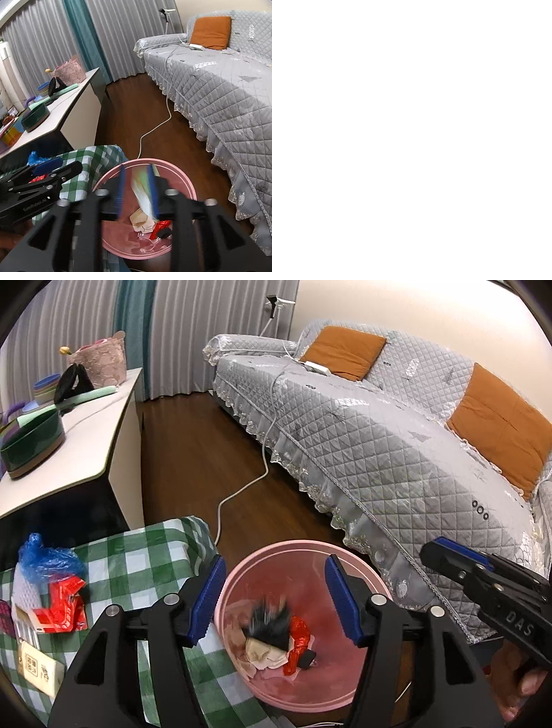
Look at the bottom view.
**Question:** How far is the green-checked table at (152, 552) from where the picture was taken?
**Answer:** 22.4cm

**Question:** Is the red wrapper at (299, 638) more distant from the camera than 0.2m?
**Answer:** yes

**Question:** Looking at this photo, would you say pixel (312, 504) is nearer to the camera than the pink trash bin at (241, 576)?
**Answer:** no

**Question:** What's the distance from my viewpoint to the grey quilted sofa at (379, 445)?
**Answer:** 44.0cm

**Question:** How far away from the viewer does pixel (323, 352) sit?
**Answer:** 104.8cm

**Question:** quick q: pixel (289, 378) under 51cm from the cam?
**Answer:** no

